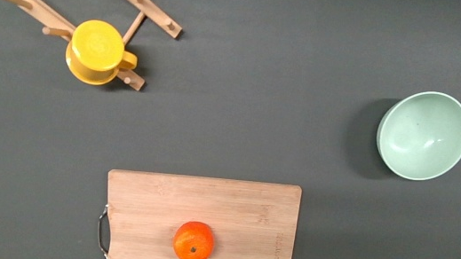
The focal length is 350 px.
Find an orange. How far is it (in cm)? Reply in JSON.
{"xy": [192, 241], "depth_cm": 54.9}
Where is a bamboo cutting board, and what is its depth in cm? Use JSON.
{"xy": [251, 216], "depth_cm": 59.8}
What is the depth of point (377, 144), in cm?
57.7
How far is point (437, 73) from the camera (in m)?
0.55
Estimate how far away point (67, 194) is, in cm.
61.1
